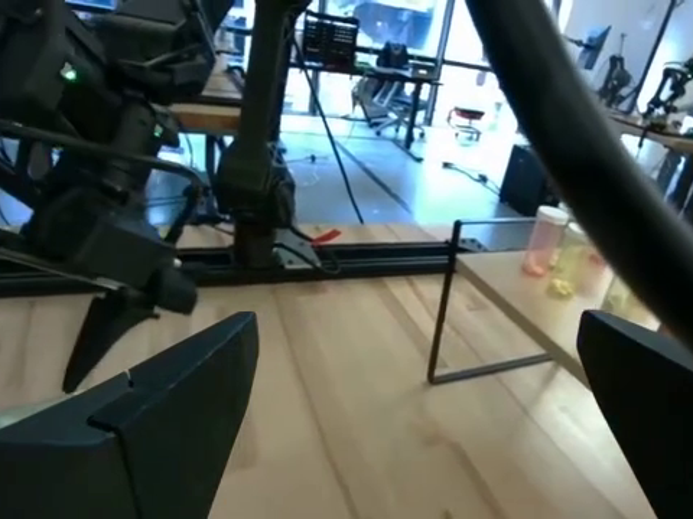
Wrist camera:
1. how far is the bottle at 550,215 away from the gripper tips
Roughly 33.7 centimetres
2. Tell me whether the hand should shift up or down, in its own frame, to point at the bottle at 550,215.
Down
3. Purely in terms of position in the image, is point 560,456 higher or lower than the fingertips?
Lower
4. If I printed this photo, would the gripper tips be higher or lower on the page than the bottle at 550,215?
Lower
